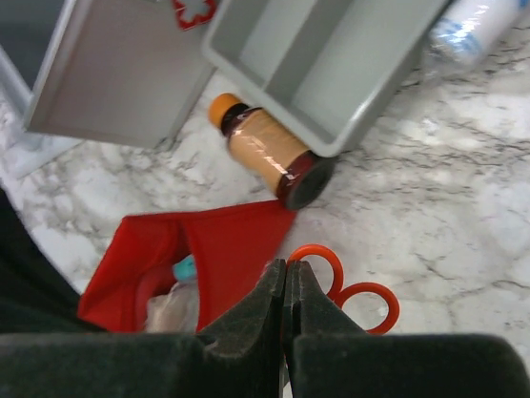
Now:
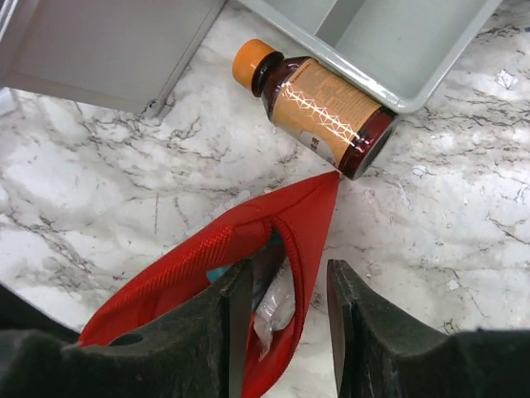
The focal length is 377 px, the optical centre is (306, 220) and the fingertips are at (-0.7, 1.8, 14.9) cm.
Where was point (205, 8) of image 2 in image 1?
[199, 67]
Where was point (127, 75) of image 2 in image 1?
[136, 121]
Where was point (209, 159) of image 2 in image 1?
[202, 187]
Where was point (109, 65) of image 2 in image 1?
[119, 115]
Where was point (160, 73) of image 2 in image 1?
[167, 118]
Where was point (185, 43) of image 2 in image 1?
[186, 93]
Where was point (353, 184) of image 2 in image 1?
[304, 214]
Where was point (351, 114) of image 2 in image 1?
[280, 156]
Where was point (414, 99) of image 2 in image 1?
[332, 145]
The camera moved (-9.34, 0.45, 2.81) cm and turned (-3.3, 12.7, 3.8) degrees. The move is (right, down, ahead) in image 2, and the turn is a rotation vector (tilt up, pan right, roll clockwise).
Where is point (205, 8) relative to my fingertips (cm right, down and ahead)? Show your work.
Same point in image 1: (199, 67)
Lens distortion: small
Corrected for the turn = (199, 67) rotated by (3.3, -12.7, -3.8) degrees = (84, 36)
Disparity in x = 84 − 205 = -121 px
Pixels from centre = 84 − 306 = -222 px
Depth = (focal length × move right − pixels from centre × move ahead) / disparity = (377 × (-9.34) − (-222) × 2.81) / (-121) = (-3521.18 − (-623.82)) / (-121) = -2897.36 / (-121) = 23.9 cm
Right of the camera ≈ -6.5 cm
Down from the camera ≈ -13.6 cm
From the fingertips = (right, down, depth) − fingertips = (-6.5, -13.6, 23.9) − (-0.7, 1.8, 14.9) = (-5.8, -15.4, 9.0) cm
Would the fingertips close on that exact spot? no
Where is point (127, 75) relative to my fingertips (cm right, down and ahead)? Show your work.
Same point in image 1: (136, 121)
Lens distortion: small
Corrected for the turn = (136, 121) rotated by (3.3, -12.7, -3.8) degrees = (9, 98)
Disparity in x = 9 − 127 = -118 px
Pixels from centre = 9 − 306 = -297 px
Depth = (focal length × move right − pixels from centre × move ahead) / disparity = (377 × (-9.34) − (-297) × 2.81) / (-118) = (-3521.18 − (-834.57)) / (-118) = -2686.61 / (-118) = 22.8 cm
Right of the camera ≈ -11.0 cm
Down from the camera ≈ -8.8 cm
From the fingertips = (right, down, depth) − fingertips = (-11.0, -8.8, 22.8) − (-0.7, 1.8, 14.9) = (-10.3, -10.6, 7.9) cm
Would the fingertips close on that exact spot? no
